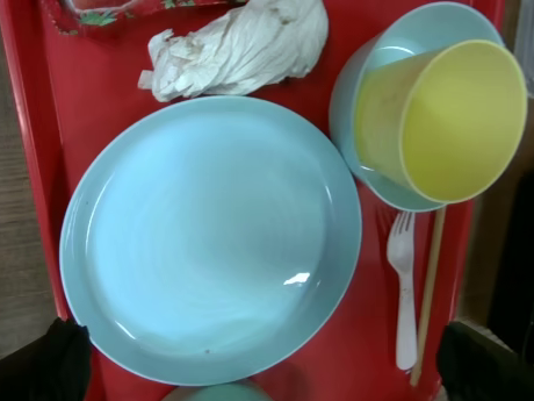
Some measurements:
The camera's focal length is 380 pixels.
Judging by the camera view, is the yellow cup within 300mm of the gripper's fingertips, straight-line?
Yes.
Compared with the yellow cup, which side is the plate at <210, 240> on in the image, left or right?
Left.
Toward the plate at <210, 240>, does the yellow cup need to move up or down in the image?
Down.
